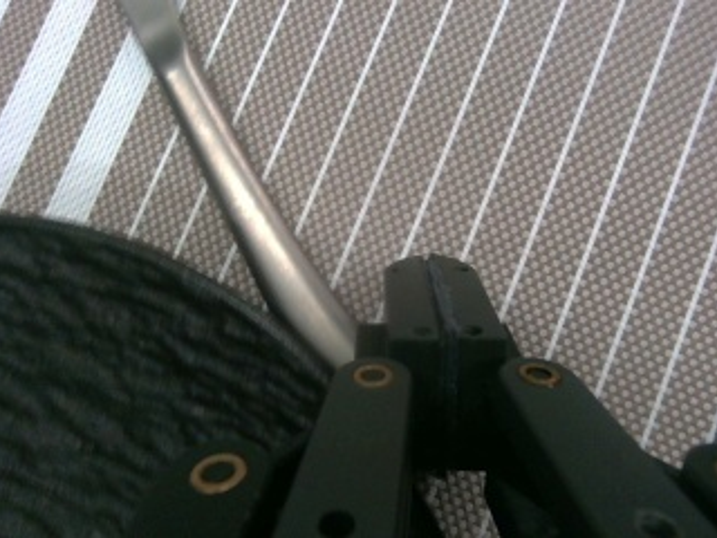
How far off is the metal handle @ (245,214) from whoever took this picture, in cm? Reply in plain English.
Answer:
The camera is separated from the metal handle @ (245,214) by 11.3 centimeters.
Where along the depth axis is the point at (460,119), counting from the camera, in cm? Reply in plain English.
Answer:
From the viewpoint of this photo, the point at (460,119) is 11.3 centimeters away.
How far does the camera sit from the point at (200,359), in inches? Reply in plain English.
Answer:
In this image, the depth of the point at (200,359) is roughly 3.8 inches.
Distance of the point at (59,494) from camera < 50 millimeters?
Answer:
no
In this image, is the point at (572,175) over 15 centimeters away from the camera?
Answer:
no
